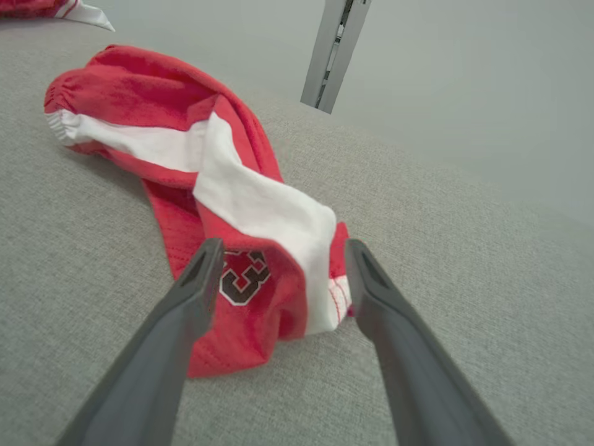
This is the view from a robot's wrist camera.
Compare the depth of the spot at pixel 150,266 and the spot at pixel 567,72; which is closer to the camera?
spot at pixel 150,266
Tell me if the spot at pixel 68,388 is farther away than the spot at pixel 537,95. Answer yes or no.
no
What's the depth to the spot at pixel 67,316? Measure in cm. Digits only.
13.7
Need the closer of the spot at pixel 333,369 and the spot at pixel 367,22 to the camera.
spot at pixel 333,369
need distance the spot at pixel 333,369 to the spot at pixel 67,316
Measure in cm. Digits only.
13.2
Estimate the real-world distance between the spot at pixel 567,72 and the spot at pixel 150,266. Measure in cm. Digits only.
70.5
